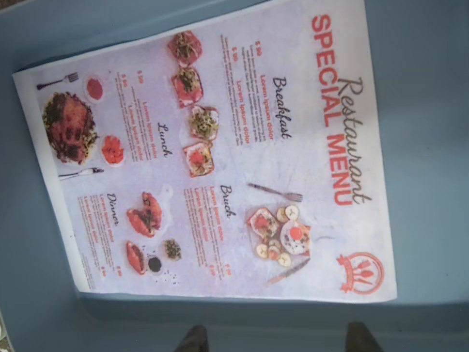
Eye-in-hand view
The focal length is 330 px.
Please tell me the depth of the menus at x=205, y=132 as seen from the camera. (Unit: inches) 6.7 in
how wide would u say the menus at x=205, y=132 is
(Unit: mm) 139 mm
